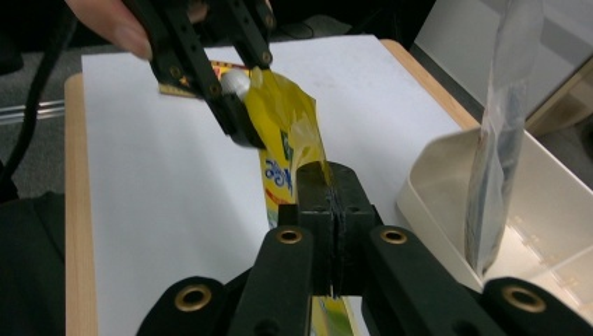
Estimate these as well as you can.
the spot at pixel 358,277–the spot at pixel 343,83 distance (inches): 17.3
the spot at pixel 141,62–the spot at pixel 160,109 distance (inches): 4.2
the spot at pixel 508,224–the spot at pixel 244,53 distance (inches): 14.0
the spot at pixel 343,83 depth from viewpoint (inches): 19.1
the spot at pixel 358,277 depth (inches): 3.2
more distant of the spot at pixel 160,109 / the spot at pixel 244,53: spot at pixel 160,109
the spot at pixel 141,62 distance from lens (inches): 17.4
